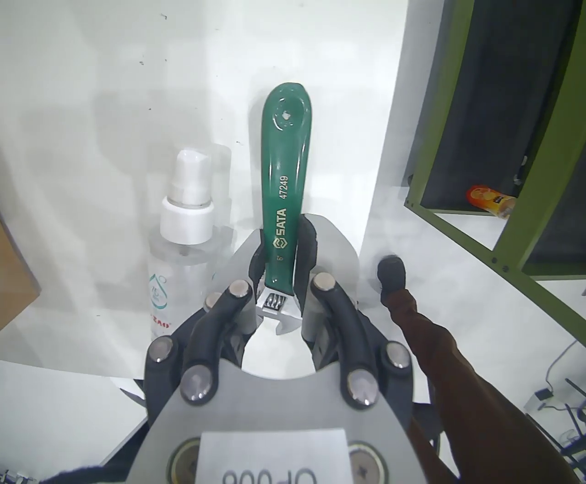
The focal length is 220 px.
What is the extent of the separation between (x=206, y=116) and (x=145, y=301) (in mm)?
144

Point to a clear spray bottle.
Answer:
(183,247)

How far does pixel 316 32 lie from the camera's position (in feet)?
0.314

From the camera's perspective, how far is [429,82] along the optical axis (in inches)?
23.57

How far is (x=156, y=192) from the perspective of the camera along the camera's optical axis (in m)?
0.133

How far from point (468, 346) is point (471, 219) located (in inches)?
31.62

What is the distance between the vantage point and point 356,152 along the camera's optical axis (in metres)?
0.120

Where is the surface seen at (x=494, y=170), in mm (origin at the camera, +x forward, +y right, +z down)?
(608, 630, -189)

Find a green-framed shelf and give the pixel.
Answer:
[526,215]

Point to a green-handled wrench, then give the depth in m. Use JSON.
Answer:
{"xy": [283, 151], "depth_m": 0.102}

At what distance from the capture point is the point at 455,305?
3.313 ft

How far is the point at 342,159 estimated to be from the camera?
0.121 metres

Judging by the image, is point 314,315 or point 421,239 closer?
point 314,315

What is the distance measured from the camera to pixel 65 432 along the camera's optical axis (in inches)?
47.55

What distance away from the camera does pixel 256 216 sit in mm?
137

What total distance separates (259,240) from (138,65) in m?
0.104

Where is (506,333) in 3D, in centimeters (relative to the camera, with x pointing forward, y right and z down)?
(111.7, 125.4, 55.5)

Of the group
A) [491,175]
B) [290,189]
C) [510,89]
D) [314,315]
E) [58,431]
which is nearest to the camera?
[314,315]

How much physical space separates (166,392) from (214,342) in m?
0.018

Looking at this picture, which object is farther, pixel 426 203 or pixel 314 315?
pixel 426 203
